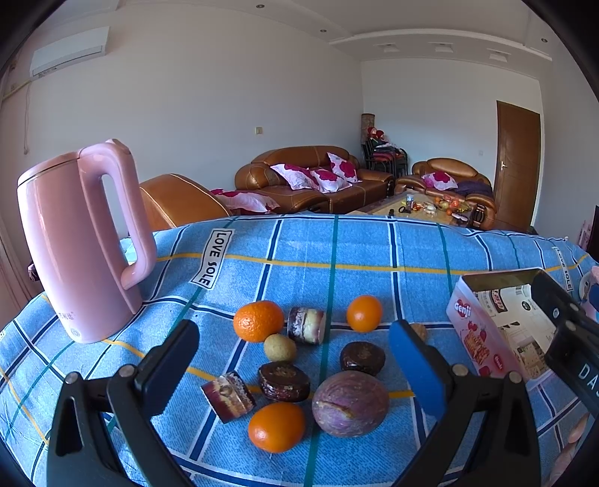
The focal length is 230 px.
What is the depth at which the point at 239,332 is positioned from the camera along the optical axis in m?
0.191

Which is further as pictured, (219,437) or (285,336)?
(285,336)

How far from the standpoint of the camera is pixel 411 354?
79 mm

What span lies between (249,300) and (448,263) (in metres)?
0.261

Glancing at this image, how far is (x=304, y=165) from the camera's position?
261.2cm

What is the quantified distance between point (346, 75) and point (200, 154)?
3.102 m

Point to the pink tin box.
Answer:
[497,330]

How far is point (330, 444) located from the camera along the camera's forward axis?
11.6 centimetres

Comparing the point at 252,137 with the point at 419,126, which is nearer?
the point at 252,137

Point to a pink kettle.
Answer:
(80, 243)

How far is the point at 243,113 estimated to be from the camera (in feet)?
7.158

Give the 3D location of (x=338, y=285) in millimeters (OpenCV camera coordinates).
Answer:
(53, 34, 262)

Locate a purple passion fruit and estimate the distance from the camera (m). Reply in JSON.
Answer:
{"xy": [349, 402], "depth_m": 0.109}

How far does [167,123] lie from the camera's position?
1.648 metres

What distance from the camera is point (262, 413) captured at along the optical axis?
121 millimetres

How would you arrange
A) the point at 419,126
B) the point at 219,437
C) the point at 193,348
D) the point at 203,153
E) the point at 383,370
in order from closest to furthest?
the point at 193,348 → the point at 219,437 → the point at 383,370 → the point at 203,153 → the point at 419,126

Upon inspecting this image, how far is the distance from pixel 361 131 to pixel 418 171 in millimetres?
1436

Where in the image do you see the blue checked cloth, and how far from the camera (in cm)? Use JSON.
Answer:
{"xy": [307, 247], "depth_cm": 29.5}

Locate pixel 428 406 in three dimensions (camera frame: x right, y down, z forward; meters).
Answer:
(0.048, 0.053, 0.057)

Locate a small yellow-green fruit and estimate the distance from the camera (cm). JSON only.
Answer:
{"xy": [279, 347], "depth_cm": 17.8}

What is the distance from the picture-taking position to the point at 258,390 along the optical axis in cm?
16.1

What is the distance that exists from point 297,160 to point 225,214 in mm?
1901
